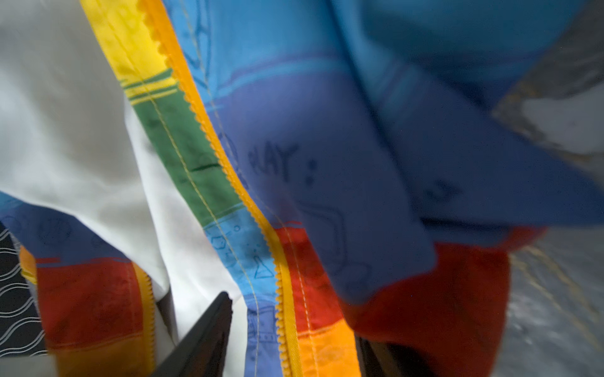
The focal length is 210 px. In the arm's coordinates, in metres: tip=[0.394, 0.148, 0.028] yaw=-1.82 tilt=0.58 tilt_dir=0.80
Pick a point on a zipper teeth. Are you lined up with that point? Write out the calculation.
Zipper teeth: at (229, 170)
Where the gripper would land: (296, 293)
Gap right in the picture ≈ -0.027 m
Gap up in the picture ≈ 0.055 m
Picture right, in the arm's axes = (cos(yaw), sin(yaw)) = (cos(-1.82), sin(-1.82)) = (-0.247, -0.969)
Picture up, in the arm's axes = (-sin(yaw), cos(yaw)) = (0.969, -0.247)
Move = gap right × picture right + gap up × picture up = -0.027 × (-0.247, -0.969) + 0.055 × (0.969, -0.247) = (0.060, 0.013) m
Target = tip + move = (0.394, 0.148) + (0.060, 0.013) = (0.454, 0.161) m
Distance to move = √(0.060² + 0.013²) = 0.061 m
Lined up (within 0.02 m)? 0.061 ≥ 0.02, so no
